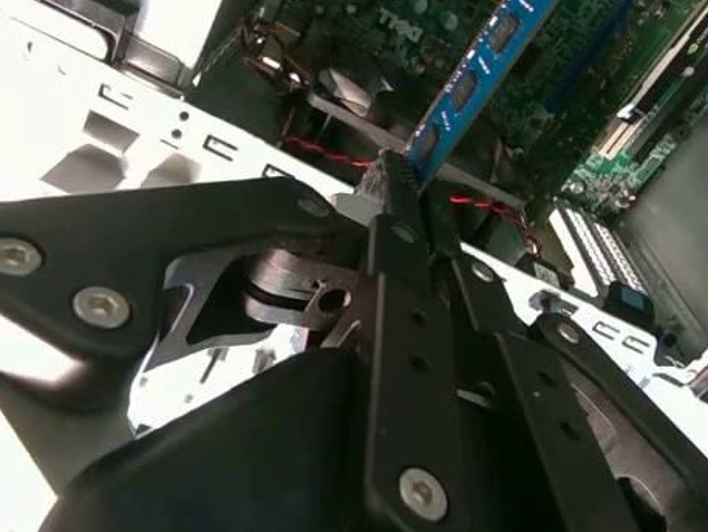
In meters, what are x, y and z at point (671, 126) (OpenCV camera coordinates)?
(0.187, -0.082, 0.352)

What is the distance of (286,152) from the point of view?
0.698 feet

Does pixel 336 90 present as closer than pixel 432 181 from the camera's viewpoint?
No

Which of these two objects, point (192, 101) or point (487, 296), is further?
point (192, 101)

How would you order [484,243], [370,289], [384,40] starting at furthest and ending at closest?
[384,40] → [484,243] → [370,289]

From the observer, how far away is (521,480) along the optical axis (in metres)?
0.083

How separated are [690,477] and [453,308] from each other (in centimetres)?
4.8

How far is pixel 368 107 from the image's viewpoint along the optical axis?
25.4cm

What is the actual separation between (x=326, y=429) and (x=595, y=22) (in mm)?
319

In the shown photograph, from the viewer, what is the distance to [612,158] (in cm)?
36.7

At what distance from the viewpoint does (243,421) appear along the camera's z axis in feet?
0.245

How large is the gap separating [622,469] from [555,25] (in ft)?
0.934

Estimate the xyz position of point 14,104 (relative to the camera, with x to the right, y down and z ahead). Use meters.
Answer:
(-0.213, -0.101, 0.379)

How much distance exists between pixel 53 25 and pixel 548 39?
0.824 ft

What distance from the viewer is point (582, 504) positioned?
0.247 ft

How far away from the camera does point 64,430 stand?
0.073 m

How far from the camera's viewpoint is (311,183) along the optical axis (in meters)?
0.213

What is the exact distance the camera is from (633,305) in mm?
268

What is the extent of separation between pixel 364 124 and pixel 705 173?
22.6 cm

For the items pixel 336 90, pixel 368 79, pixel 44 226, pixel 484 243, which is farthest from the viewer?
pixel 368 79

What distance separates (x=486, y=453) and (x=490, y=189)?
0.506ft

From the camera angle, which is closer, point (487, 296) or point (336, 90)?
point (487, 296)

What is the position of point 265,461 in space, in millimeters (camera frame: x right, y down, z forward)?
(-10, 22, 71)
